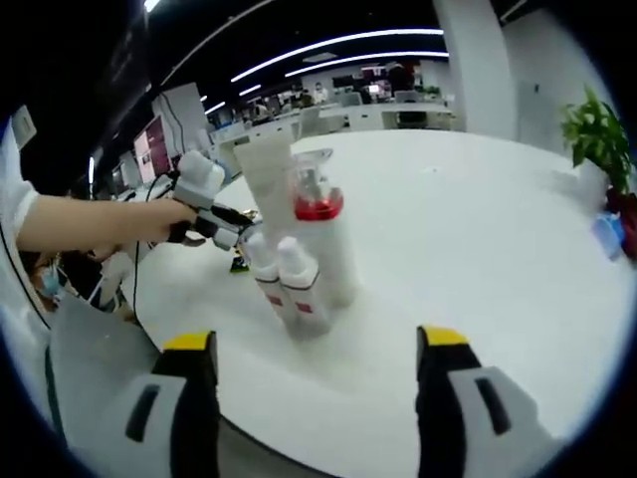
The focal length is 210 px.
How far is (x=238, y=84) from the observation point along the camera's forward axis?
161.55 inches

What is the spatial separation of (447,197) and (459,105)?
8.361ft

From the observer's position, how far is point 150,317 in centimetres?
27.5

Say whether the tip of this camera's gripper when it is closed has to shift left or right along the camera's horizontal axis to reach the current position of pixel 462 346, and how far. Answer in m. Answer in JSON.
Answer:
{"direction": "right", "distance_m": 0.050}

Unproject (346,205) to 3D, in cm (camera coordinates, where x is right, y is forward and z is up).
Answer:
(6.0, 40.4, 6.3)

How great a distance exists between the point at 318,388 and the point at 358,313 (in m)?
0.10

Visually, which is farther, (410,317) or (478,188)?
(478,188)

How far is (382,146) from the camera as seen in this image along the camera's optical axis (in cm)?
68.2

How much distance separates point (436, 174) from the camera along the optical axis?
1.409 feet

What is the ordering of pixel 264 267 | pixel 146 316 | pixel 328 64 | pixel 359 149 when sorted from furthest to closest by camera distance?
pixel 328 64 → pixel 359 149 → pixel 146 316 → pixel 264 267

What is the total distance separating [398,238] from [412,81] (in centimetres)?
412.3

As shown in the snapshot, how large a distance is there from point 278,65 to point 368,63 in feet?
7.53

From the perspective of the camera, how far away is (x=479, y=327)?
155 millimetres

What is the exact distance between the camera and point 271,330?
225 mm

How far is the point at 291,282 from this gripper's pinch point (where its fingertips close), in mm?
50

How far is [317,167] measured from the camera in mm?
152

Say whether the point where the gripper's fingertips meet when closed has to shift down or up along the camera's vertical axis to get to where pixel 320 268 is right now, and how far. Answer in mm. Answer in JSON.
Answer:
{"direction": "up", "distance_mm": 27}

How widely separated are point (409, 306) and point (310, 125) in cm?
203.4

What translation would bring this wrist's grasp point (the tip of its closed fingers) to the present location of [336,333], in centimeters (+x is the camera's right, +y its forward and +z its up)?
(1.1, 7.8, -4.6)

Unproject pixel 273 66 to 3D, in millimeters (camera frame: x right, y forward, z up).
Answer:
(-1120, 3986, 4474)

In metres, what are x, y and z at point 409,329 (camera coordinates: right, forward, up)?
(0.096, 0.185, -0.094)

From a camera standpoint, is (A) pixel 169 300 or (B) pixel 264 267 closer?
(B) pixel 264 267

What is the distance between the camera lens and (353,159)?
0.62 m

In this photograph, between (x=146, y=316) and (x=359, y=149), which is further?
(x=359, y=149)

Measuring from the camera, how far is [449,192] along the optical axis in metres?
0.36

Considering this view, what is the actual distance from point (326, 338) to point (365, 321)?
45 mm

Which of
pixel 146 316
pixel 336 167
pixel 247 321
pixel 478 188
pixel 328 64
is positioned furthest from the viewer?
pixel 328 64
